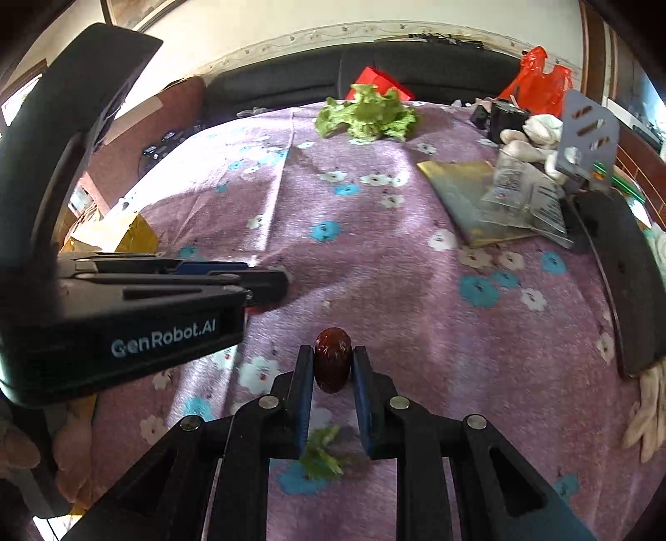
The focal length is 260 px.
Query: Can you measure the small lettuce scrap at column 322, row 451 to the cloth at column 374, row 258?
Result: 11.5 cm.
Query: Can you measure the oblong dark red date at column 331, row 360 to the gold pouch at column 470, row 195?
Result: 16.3 cm.
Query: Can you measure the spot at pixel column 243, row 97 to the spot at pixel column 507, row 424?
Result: 150.8 cm.
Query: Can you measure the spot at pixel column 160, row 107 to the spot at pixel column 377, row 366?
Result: 158.9 cm.
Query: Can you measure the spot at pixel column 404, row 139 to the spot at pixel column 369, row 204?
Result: 12.8 cm.
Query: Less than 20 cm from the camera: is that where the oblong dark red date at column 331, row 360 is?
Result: Yes.
